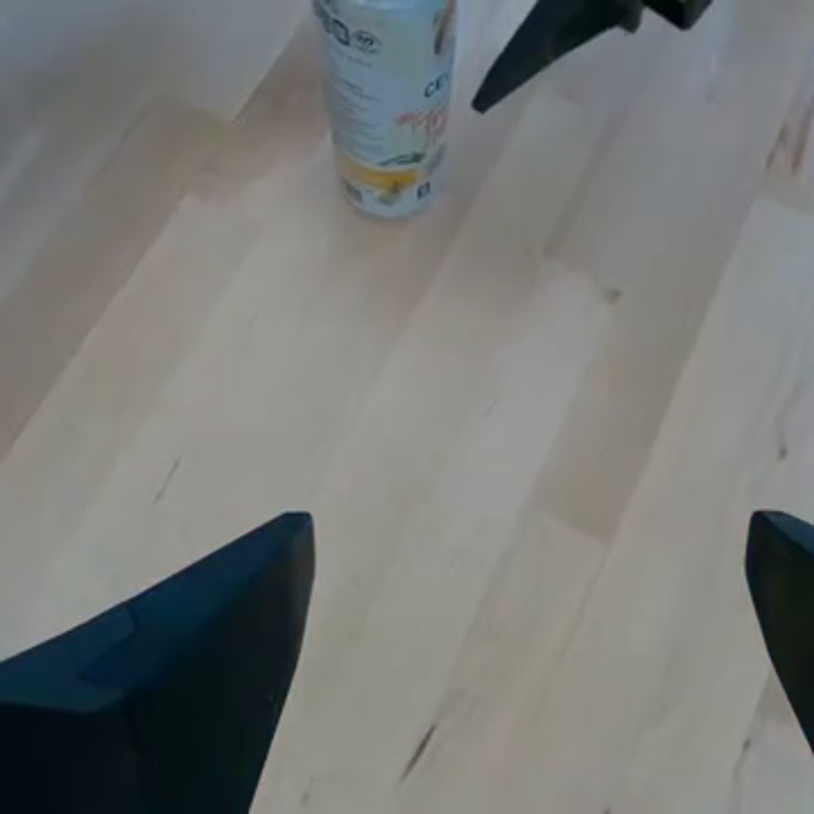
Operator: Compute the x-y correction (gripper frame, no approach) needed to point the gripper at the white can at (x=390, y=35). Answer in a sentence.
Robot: Go 3.5 cm left and 9.7 cm up.
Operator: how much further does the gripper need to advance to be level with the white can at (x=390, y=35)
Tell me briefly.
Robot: Around 21.3 cm forward.
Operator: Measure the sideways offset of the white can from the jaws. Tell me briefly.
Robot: Estimate: 3.5 cm left.
